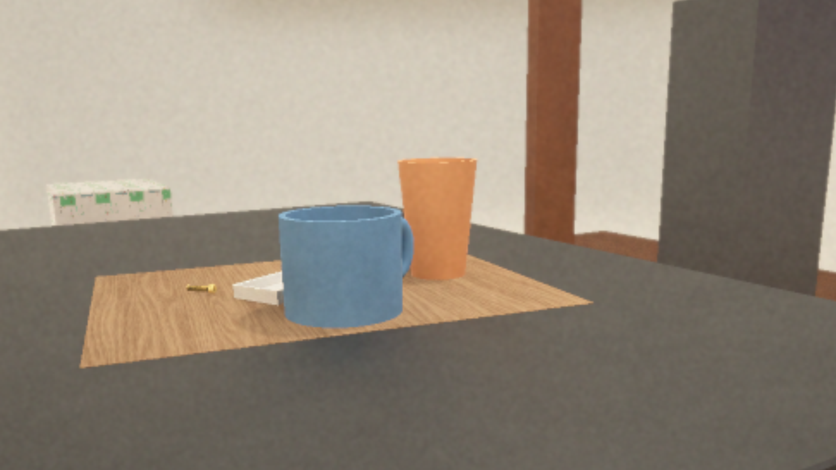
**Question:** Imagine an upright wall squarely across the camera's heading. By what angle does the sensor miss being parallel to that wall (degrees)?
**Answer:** About 9°

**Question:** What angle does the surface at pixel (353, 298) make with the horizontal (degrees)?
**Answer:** About 89°

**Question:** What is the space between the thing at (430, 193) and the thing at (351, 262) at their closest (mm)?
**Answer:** About 47 millimeters

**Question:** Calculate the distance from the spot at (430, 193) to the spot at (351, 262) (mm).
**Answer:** About 148 millimeters

